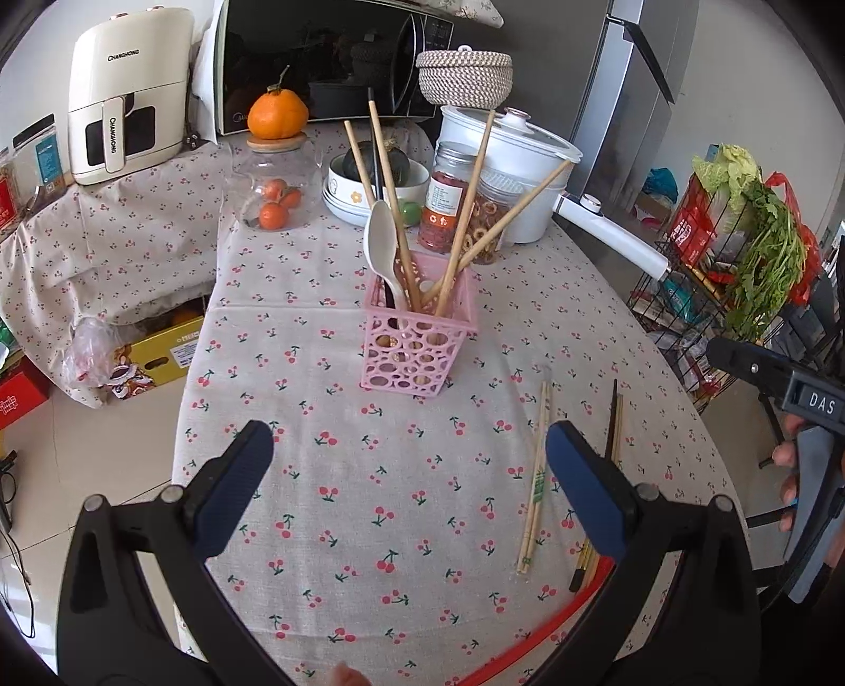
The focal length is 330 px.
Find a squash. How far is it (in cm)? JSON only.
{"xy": [277, 115], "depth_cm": 31.1}
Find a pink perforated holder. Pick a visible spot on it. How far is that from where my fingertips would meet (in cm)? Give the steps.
Where the fingertips would meet: pixel (407, 416), depth ~ 13.1 cm
Pink perforated holder: pixel (412, 358), depth ~ 24.5 cm
Ahead = object depth - fingertip depth = 24.5 - 13.1 = 11.4 cm
Right of the fingertips ~ 0.3 cm
Down from the fingertips ~ -1.5 cm
Total distance = sqrt(ahead**2 + right**2 + down**2) = sqrt(11.4**2 + 0.3**2 + (-1.5)**2) = 11.5 cm
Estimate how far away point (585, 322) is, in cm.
39.6
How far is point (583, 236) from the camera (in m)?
0.779
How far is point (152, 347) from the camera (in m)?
0.467
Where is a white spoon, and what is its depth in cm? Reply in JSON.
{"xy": [379, 232], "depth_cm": 21.5}
